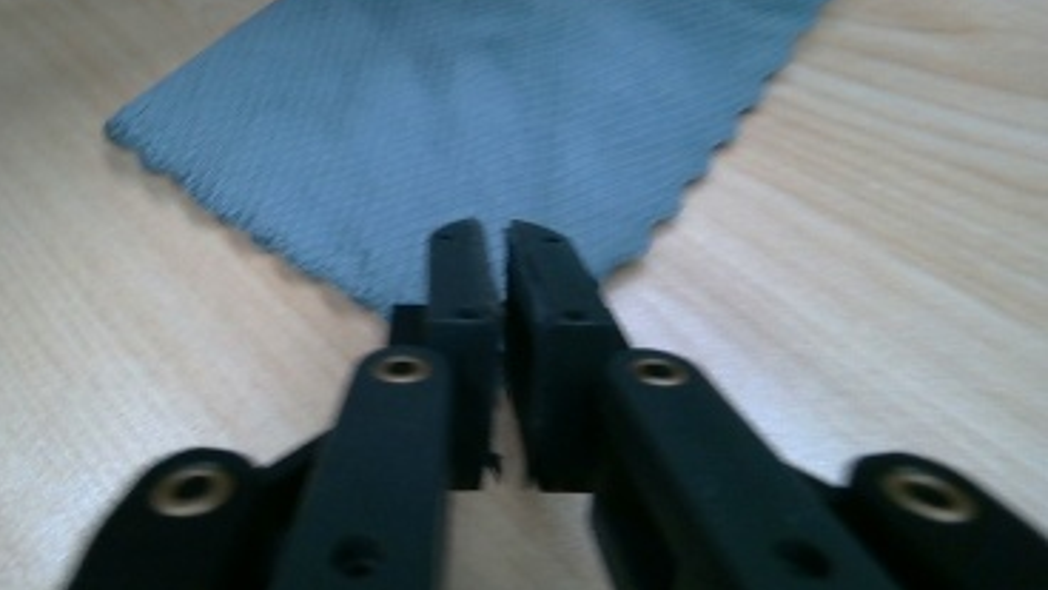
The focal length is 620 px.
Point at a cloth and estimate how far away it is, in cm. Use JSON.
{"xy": [514, 66], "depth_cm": 15.7}
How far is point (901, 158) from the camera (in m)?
0.138
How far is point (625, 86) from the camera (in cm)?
15.1
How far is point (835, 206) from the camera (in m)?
0.132
